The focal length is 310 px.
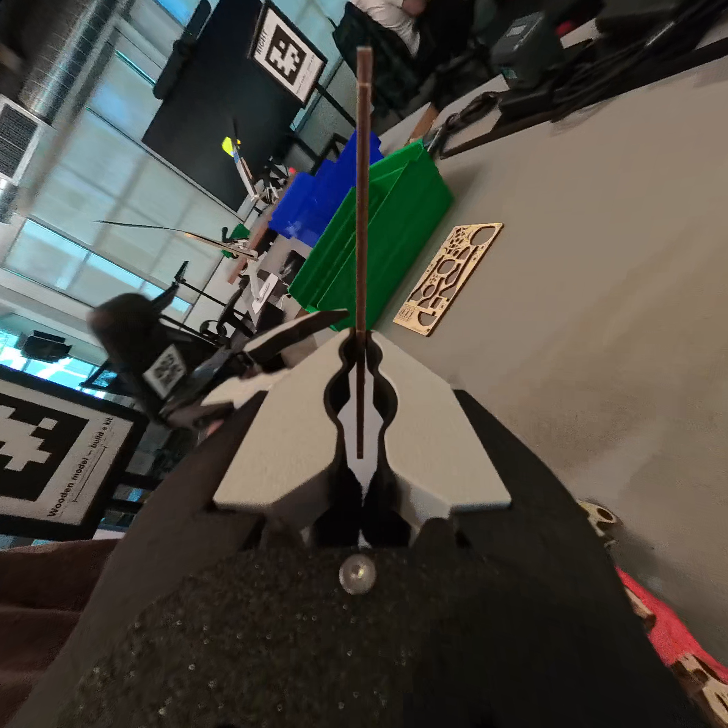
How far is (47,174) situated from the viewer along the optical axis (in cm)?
369.5

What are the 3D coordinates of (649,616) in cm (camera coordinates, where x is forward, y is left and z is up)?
(13.3, -12.5, -11.0)

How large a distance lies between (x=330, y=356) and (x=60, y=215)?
18.689ft

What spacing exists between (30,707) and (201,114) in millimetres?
4068

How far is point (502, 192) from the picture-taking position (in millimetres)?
407

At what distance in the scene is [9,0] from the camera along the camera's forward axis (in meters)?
2.720

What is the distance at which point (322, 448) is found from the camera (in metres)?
0.076

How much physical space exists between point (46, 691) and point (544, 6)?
179.8 cm

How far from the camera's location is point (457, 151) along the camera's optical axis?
55.6 cm

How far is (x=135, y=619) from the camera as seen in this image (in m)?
0.047

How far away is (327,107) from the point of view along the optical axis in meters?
4.383

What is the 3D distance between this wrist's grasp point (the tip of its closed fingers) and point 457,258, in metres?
0.315

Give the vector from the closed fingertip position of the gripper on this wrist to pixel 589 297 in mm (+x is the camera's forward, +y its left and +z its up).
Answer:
(101, -188, 40)

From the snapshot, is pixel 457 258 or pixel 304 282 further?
pixel 304 282

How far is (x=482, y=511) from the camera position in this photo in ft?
0.207

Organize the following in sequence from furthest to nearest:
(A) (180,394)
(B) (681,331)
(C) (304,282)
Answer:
(C) (304,282) > (A) (180,394) > (B) (681,331)

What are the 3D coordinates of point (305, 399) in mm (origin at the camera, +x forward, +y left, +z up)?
(92, 18, -11)

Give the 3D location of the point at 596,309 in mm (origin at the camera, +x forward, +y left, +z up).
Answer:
(245, -187, 44)

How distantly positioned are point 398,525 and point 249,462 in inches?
9.54

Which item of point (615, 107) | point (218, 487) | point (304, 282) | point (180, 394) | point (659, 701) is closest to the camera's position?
point (659, 701)

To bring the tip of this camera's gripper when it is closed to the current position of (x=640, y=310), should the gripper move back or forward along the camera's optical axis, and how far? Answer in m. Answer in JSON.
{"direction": "forward", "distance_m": 0.069}

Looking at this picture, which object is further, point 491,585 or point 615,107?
point 615,107

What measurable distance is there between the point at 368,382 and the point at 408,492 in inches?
14.58

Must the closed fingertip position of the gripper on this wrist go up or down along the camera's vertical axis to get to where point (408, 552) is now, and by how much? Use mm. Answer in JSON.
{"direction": "down", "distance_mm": 47}

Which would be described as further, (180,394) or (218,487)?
(180,394)

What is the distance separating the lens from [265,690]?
0.039 m

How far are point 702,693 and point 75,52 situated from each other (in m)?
5.179
